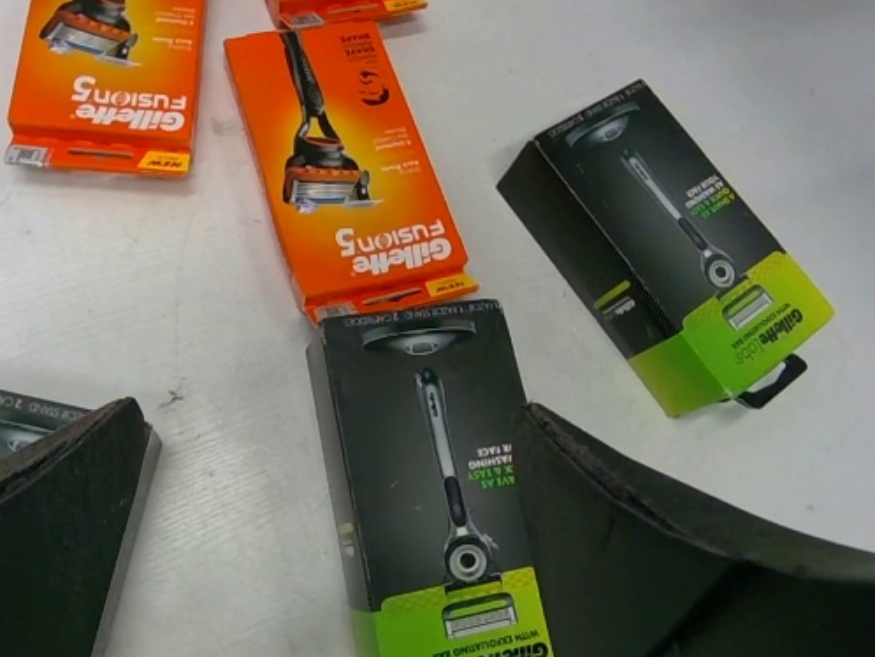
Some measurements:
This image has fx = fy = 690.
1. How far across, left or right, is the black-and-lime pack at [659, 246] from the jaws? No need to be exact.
Close to 7 inches to the right.
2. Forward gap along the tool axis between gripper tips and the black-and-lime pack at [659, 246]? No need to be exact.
Still 8 inches.
